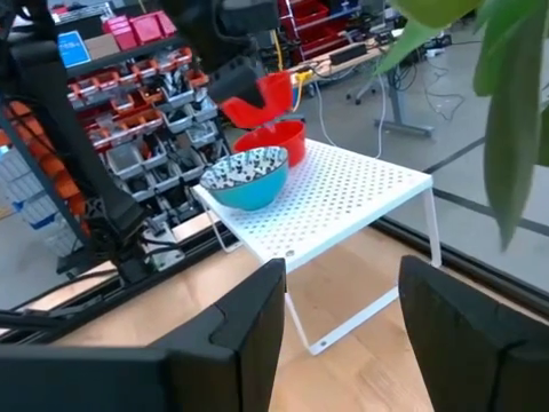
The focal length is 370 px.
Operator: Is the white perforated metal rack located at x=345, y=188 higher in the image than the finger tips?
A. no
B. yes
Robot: B.
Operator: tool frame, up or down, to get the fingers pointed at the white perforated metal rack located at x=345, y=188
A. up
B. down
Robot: B.
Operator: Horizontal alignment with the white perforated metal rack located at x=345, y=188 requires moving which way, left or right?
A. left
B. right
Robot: B.
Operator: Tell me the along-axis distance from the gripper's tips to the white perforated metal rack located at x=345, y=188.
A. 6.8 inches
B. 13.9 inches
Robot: B.
